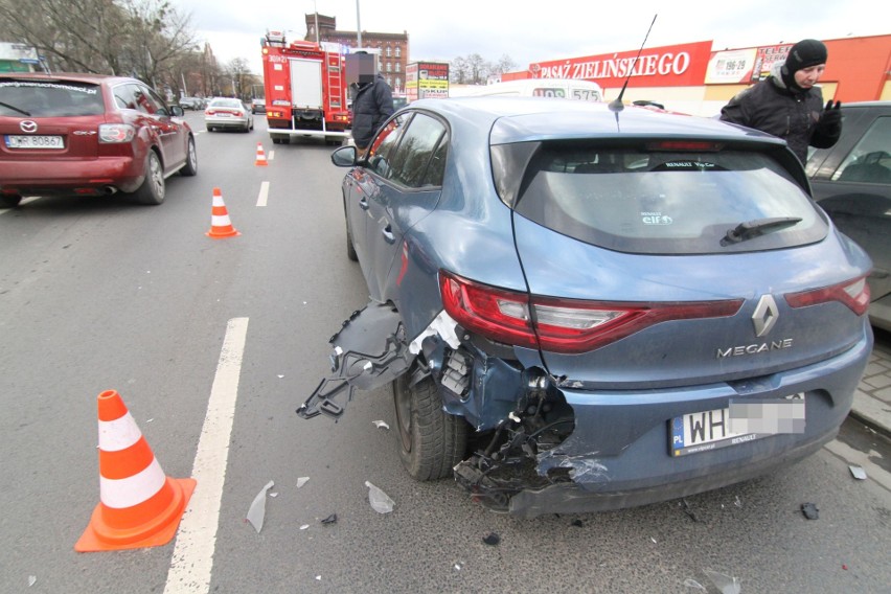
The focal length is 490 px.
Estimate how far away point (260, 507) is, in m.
2.211
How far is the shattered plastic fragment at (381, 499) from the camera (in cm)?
230.3
